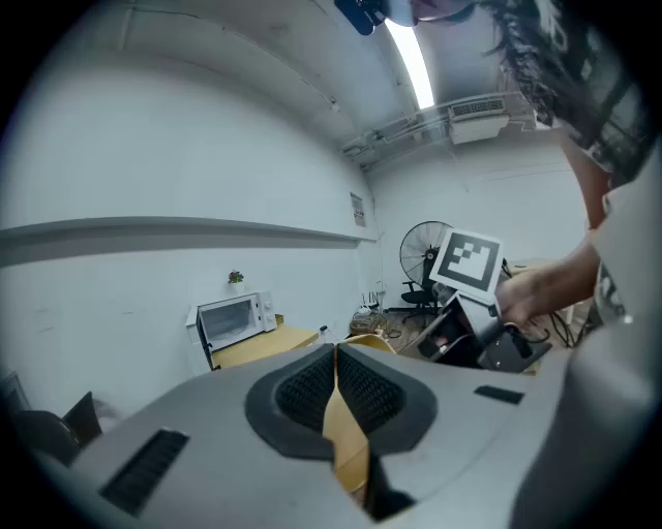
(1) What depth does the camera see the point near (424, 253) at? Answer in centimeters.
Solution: 174
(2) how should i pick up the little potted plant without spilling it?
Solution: grip the pot and keep it upright
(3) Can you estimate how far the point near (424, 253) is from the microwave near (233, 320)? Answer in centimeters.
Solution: 202
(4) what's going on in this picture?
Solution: a fisheye view past dark gripper jaws shows a white-walled room with a microwave, a small plant, a big fan, and a person's arm next to a device with a black and white marker on it.
